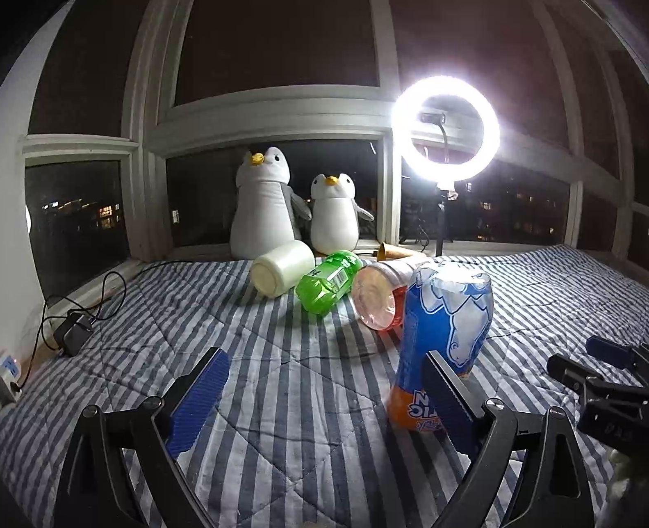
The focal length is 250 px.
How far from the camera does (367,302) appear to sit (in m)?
0.31

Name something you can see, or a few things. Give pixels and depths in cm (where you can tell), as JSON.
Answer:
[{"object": "green bottle", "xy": [329, 282], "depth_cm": 33.5}, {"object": "white cup", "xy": [284, 273], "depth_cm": 39.1}, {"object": "ring light", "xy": [446, 128]}]

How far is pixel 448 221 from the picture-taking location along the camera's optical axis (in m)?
0.73

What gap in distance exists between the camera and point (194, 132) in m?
0.56

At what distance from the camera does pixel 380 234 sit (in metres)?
0.71

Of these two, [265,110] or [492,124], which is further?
[265,110]

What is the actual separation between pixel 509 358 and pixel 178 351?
40.4cm

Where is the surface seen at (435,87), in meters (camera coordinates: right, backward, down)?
(0.242, -0.416, -0.393)

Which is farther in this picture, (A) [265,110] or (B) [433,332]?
(A) [265,110]

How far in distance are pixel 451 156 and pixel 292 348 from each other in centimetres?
64.6

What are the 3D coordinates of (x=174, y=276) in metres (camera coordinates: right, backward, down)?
(-0.341, -0.500, 0.024)

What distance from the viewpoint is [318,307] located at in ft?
1.14

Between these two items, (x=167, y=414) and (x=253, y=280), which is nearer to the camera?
(x=167, y=414)

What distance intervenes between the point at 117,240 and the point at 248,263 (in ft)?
1.52

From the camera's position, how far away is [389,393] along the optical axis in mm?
207

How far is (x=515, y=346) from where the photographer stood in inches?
9.72

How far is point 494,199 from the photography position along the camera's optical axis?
0.70m

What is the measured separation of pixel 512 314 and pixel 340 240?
1.354 ft
